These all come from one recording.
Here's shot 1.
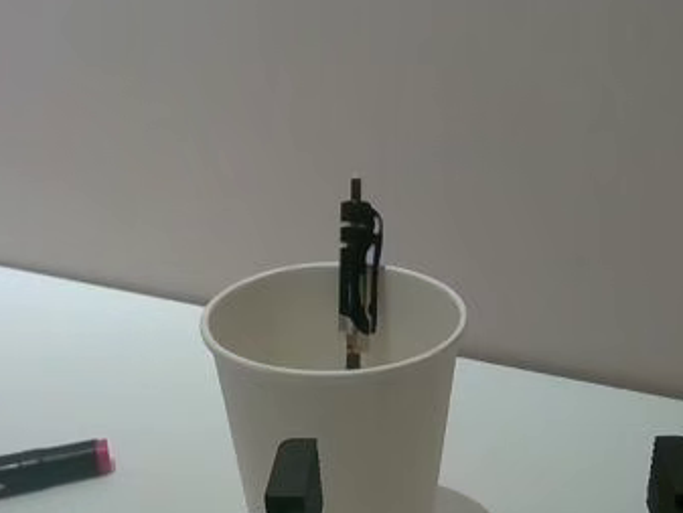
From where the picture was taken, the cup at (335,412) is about 237 mm away.
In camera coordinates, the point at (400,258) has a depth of 475 mm.
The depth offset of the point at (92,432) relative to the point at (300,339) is 104 mm.
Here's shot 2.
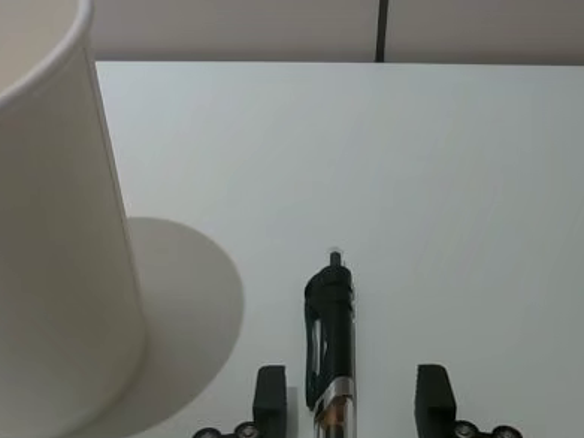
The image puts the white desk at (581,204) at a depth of 235 mm.
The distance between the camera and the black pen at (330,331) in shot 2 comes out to 183 mm.
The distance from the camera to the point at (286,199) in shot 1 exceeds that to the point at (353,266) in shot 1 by 199 mm.
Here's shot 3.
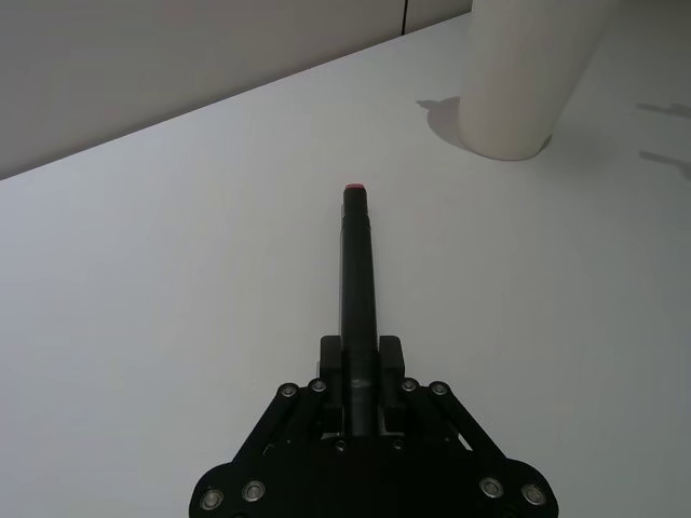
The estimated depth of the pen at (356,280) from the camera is 192 mm.
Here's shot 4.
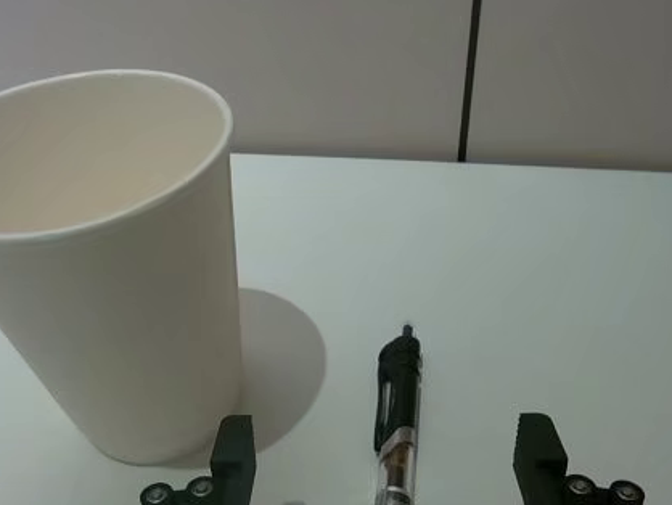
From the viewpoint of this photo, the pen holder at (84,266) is 149 mm away.
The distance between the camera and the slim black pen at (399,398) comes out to 226 mm.
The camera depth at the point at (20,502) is 213 mm.
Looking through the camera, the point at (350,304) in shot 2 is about 194 mm away.
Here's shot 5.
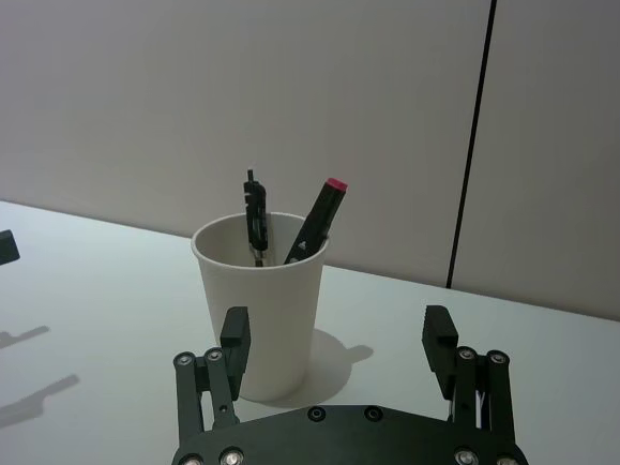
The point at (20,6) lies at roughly 500 mm from the camera.
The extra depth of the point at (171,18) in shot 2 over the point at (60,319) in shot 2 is 174 mm.
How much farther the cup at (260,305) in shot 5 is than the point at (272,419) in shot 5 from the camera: 126 mm.
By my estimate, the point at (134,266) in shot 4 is 156 mm from the camera.
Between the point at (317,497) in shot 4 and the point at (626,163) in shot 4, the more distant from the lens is the point at (626,163) in shot 4.
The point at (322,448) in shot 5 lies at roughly 111 mm from the camera.
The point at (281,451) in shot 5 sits 111 mm from the camera.
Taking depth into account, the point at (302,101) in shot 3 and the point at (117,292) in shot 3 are 217 mm apart.
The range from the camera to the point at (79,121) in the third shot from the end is 282 mm.
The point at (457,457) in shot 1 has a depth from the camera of 380 mm.
